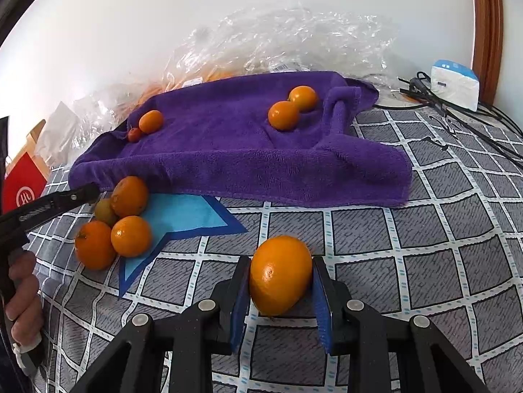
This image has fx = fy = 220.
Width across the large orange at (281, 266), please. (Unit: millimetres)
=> Approximately 29 millimetres
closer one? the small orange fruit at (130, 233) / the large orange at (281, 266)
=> The large orange
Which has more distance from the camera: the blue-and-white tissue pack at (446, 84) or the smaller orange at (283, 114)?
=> The blue-and-white tissue pack
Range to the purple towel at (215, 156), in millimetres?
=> Approximately 153 millimetres
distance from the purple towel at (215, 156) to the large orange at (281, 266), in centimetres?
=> Approximately 9.6 centimetres
